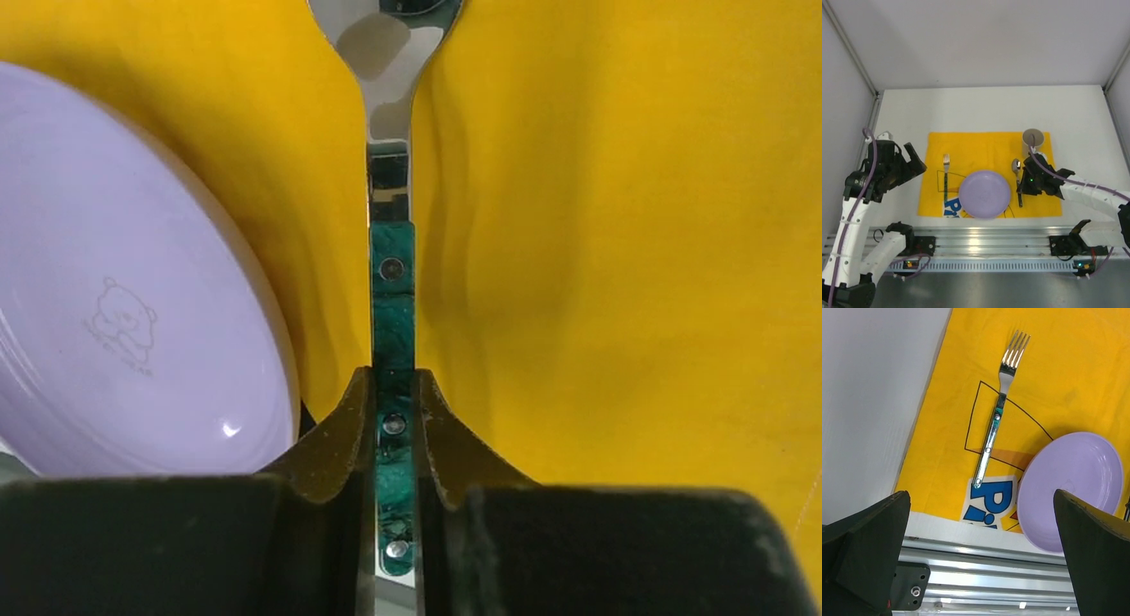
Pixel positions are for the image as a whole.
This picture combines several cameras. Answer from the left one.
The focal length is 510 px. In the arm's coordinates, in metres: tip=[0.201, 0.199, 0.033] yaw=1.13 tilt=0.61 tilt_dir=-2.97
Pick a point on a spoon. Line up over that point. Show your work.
Spoon: pixel (391, 287)
Where the gripper would land: (421, 353)
Gap right in the picture ≈ 0.000 m
Gap up in the picture ≈ 0.031 m
Picture right, in the arm's axes = (cos(yaw), sin(yaw)) = (cos(1.13), sin(1.13)) = (0.427, 0.904)
Picture up, in the arm's axes = (-sin(yaw), cos(yaw)) = (-0.904, 0.427)
Move = gap right * picture right + gap up * picture up = 0.000 * (0.427, 0.904) + 0.031 * (-0.904, 0.427) = (-0.028, 0.013) m
New position = tip + move = (0.201, 0.199) + (-0.028, 0.013) = (0.173, 0.212) m
Length of the move = sqrt((-0.028)^2 + 0.013^2) = 0.031 m
Lined up to begin with (within 0.02 m)? 0.031 >= 0.02, so no
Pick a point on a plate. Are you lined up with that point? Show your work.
Plate: pixel (129, 334)
Where the gripper would land: (421, 353)
Gap right in the picture ≈ -0.132 m
Gap up in the picture ≈ -0.015 m (measured in the arm's xy plane; from this camera angle, the point appears above the landing spot)
Picture right, in the arm's axes = (cos(yaw), sin(yaw)) = (cos(1.13), sin(1.13)) = (0.427, 0.904)
Picture up, in the arm's axes = (-sin(yaw), cos(yaw)) = (-0.904, 0.427)
Move = gap right * picture right + gap up * picture up = -0.132 * (0.427, 0.904) + (-0.015) * (-0.904, 0.427) = (-0.043, -0.126) m
New position = tip + move = (0.201, 0.199) + (-0.043, -0.126) = (0.158, 0.073) m
Length of the move = sqrt((-0.043)^2 + (-0.126)^2) = 0.133 m
Lined up (within 0.02 m)? 0.133 >= 0.02, so no
